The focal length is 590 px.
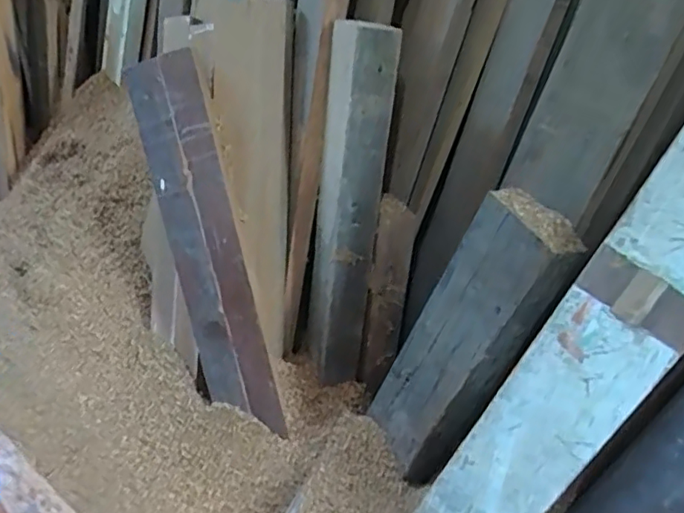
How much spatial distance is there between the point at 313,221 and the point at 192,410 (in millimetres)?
401

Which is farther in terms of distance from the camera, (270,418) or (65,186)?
(65,186)

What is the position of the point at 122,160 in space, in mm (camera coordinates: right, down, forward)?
(-464, -203, 1237)

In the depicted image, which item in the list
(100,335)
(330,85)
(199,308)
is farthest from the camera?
(100,335)

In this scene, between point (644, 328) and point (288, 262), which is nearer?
point (644, 328)

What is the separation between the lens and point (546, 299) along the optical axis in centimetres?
71.1

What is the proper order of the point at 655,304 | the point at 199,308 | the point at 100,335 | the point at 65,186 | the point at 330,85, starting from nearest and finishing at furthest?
the point at 655,304 → the point at 330,85 → the point at 199,308 → the point at 100,335 → the point at 65,186

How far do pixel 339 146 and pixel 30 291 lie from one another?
2.575ft

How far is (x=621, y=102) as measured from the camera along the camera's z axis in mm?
739

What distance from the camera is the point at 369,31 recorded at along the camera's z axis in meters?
0.79

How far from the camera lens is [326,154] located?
36.51 inches

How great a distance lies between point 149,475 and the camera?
39.95 inches

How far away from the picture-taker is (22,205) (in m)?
1.38

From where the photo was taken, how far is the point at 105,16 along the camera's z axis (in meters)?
1.31

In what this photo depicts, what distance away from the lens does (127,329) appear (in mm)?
1163

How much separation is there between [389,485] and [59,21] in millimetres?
1253

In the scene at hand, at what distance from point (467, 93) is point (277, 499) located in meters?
0.73

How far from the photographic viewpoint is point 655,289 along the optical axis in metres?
0.61

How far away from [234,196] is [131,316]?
14.15 inches

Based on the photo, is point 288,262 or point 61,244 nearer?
point 288,262

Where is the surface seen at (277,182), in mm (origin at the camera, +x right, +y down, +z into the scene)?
(-109, -126, 996)

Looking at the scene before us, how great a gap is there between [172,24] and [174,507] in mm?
834

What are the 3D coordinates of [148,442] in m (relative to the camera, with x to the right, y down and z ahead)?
(-0.344, 0.331, 1.040)
